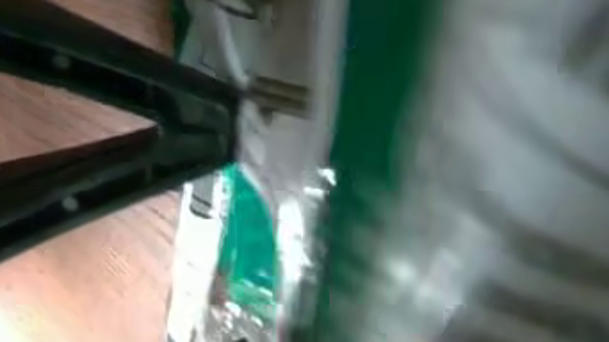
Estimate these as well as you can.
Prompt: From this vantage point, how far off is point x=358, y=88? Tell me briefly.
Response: Depth: 9.3 centimeters.

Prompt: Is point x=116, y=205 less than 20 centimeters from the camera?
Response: yes

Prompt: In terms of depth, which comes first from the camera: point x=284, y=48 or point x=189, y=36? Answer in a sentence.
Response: Point x=284, y=48 is the nearer one.

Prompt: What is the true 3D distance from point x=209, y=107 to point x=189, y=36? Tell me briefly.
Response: Roughly 2.3 centimeters.

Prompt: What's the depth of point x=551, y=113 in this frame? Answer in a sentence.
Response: It's roughly 7.2 centimeters from the lens.

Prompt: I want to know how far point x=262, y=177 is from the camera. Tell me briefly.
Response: 11.3 centimeters or so.

